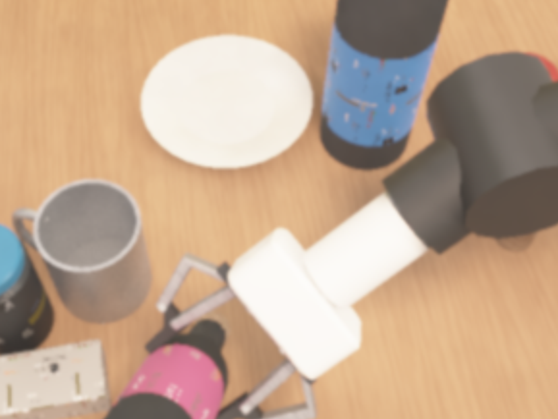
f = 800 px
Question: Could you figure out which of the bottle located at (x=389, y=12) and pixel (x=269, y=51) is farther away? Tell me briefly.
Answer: Probably pixel (x=269, y=51).

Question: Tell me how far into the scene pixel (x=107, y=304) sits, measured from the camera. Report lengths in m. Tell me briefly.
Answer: Maybe 0.65m.

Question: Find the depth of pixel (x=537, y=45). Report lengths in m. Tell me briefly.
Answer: 0.88m, roughly.

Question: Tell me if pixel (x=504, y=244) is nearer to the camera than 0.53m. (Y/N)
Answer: N

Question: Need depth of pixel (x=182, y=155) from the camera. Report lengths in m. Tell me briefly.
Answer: 0.76m, roughly.

